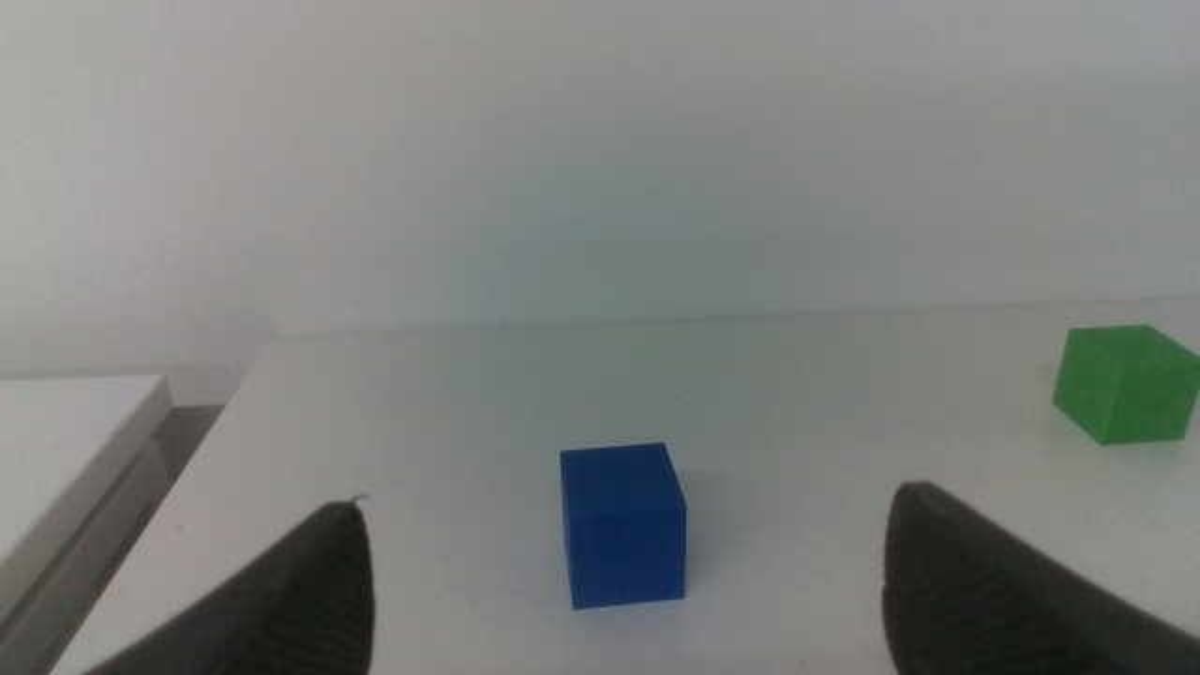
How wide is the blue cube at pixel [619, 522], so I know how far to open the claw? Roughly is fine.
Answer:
5 cm
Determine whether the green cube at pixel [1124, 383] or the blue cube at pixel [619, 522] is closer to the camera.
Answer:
The blue cube
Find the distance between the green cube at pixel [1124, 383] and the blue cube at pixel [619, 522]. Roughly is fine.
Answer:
30 cm
